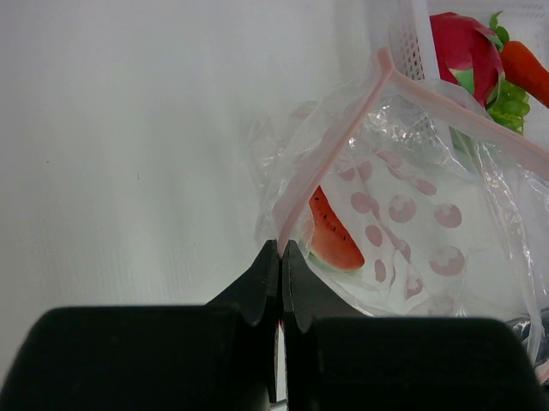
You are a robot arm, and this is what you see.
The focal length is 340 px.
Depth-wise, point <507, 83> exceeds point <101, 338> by 413 mm.
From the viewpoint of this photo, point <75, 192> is 338 mm away.
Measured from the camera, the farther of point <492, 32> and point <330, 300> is point <492, 32>.
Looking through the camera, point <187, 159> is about 369 mm away.
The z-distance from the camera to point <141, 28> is 367 mm.
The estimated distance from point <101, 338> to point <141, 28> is 418 mm.
